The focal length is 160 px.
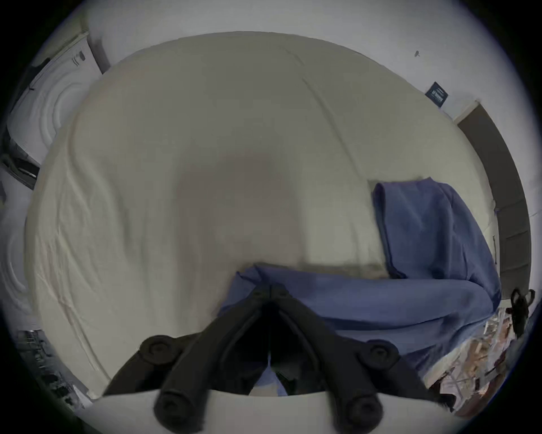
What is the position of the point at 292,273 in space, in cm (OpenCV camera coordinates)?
(1.6, 4.3, 11.7)

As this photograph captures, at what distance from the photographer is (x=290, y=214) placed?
12.7cm

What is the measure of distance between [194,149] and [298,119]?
115mm

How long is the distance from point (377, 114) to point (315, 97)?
0.115 meters

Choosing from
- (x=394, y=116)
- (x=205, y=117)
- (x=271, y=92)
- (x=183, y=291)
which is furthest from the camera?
(x=394, y=116)

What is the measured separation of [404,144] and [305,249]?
24.1 cm

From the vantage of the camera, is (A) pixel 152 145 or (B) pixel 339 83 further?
(B) pixel 339 83

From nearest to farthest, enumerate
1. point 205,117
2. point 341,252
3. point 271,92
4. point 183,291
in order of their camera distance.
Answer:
point 183,291
point 341,252
point 205,117
point 271,92

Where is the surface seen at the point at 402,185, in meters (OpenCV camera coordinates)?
(0.154, -0.037, 0.144)

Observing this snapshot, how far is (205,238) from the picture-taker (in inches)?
4.52

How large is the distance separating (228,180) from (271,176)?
36mm

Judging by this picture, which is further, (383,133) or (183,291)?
(383,133)

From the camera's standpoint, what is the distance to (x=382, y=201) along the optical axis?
0.141 m

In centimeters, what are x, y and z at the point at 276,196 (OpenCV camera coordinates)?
(0.4, -1.7, 12.9)

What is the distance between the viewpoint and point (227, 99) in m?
0.156

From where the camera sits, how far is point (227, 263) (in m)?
0.112

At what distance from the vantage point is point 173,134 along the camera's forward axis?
136mm

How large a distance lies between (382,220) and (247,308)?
0.481 ft

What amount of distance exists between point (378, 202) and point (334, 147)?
74 mm

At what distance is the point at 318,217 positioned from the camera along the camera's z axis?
0.423 ft

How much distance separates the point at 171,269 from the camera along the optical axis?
10.6 cm

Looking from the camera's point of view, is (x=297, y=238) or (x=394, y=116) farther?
(x=394, y=116)

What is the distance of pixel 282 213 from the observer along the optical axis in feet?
0.415
